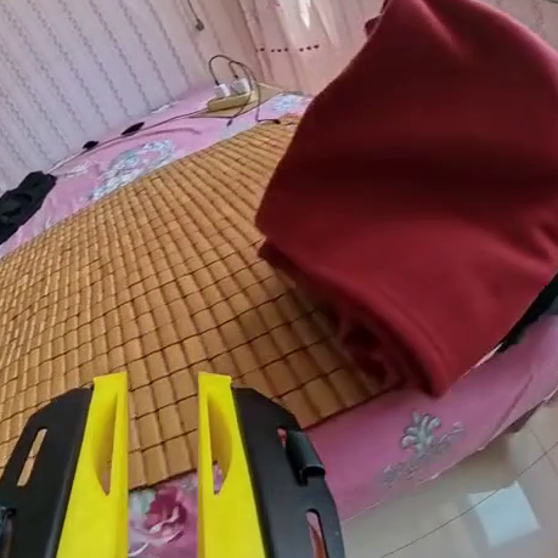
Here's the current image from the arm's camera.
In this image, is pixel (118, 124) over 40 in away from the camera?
yep
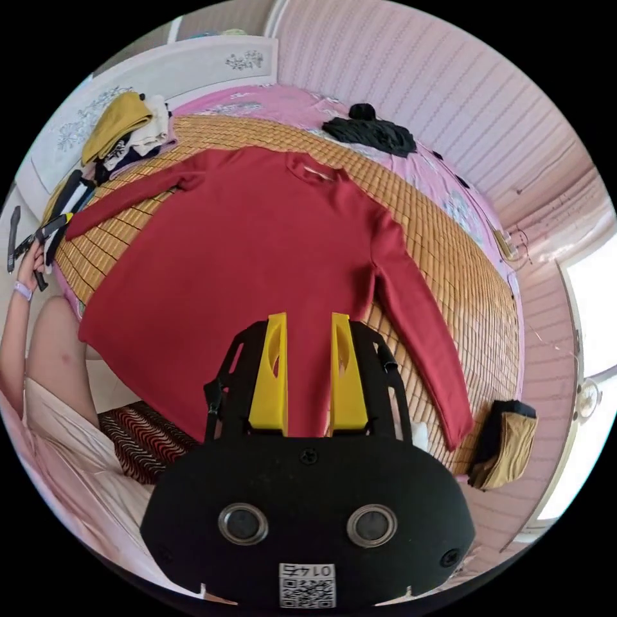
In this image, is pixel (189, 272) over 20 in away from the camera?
nope
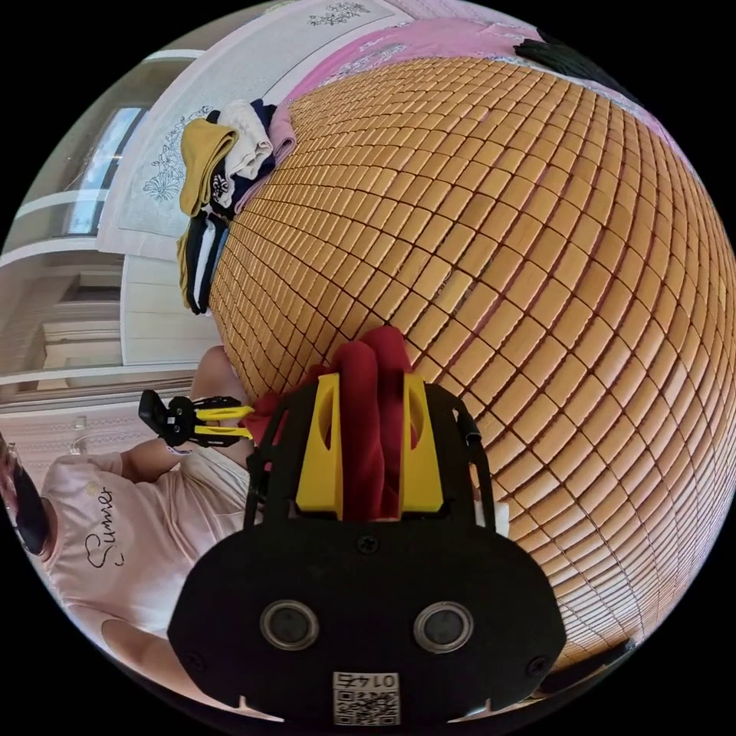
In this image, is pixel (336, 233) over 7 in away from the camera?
yep
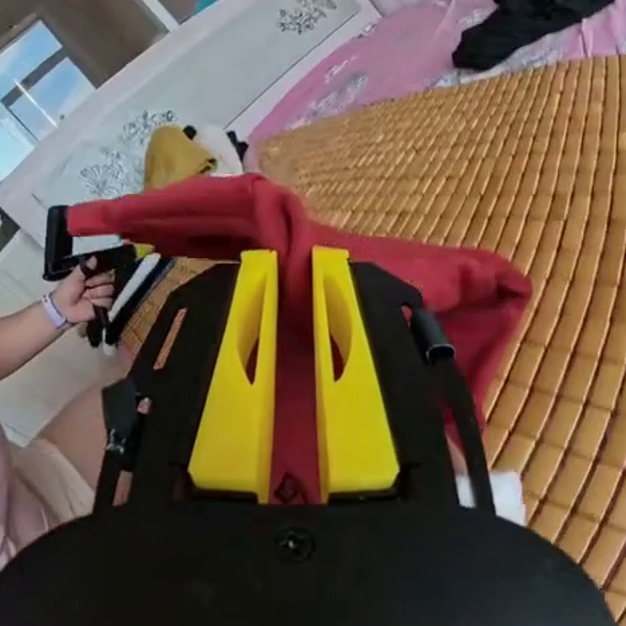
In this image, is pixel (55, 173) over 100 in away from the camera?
nope
